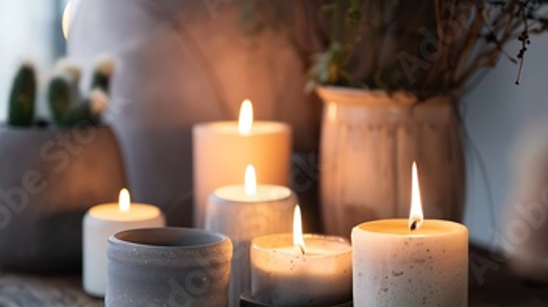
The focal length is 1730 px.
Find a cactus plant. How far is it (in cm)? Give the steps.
Pixel: (61, 95)
Endpoints: (10, 102), (108, 88)
Size in pixels = √((108 − 10)² + (102 − 88)²) = 99 px
Physical size ≈ 8.0 cm
Distance from the camera = focal length × physical size ÷ size in pixels = 1730 × 8.0 ÷ 99 = 139.8 cm
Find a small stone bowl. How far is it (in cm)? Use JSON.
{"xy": [167, 289], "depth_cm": 115.5}
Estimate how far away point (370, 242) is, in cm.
110.5
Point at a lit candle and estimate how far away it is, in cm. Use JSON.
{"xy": [411, 278], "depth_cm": 110.0}
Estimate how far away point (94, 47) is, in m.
1.47
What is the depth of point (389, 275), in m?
1.10
